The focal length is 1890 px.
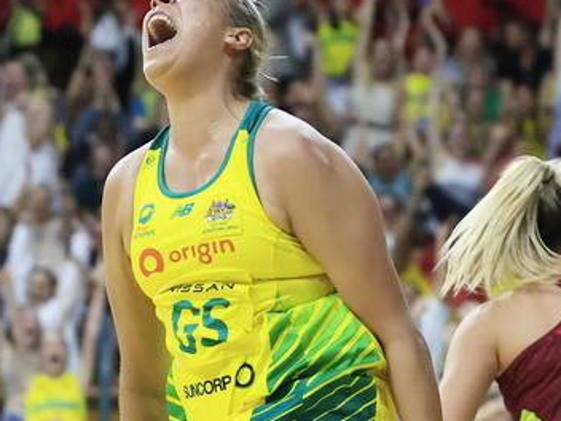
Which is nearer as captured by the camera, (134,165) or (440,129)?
(134,165)

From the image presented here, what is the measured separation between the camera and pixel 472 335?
4.74 meters

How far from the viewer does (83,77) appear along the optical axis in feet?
47.9

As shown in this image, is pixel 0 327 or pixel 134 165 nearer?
pixel 134 165

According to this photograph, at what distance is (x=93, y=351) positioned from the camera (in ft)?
39.7

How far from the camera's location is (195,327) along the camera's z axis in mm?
4253

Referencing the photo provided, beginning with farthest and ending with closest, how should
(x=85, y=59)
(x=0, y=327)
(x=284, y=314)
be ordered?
1. (x=85, y=59)
2. (x=0, y=327)
3. (x=284, y=314)

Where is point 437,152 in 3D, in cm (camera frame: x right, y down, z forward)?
(115, -43, 1388)

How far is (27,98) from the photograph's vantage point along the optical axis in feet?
46.1

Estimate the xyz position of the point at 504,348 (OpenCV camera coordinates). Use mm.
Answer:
(561, 345, 4732)

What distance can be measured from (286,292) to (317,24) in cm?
1089

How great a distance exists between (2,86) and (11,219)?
157 centimetres

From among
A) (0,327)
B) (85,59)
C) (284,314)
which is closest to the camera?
(284,314)

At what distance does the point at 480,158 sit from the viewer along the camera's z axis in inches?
545

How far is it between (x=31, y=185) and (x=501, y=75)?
3.94 metres

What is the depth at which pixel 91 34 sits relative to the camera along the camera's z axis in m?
14.9

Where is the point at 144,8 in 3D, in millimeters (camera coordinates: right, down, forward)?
(-1086, -1607, 15027)

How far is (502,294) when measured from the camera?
4837 mm

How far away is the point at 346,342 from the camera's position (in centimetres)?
422

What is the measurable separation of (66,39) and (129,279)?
10569mm

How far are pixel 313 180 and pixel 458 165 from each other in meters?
9.65

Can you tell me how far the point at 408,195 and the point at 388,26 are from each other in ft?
7.61
